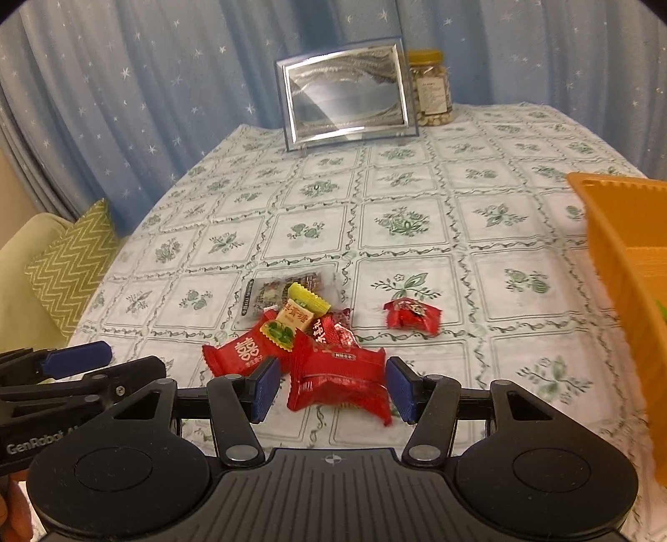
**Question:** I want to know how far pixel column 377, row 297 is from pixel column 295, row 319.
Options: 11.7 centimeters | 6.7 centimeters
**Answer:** 6.7 centimeters

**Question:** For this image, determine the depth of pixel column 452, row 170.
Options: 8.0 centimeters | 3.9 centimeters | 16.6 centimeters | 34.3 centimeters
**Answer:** 34.3 centimeters

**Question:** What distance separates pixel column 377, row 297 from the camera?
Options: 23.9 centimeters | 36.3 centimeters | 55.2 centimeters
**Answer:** 23.9 centimeters

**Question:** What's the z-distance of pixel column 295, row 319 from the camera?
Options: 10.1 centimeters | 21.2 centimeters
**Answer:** 21.2 centimeters

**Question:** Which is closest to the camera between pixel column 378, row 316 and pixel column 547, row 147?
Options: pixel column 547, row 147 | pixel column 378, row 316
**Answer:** pixel column 378, row 316

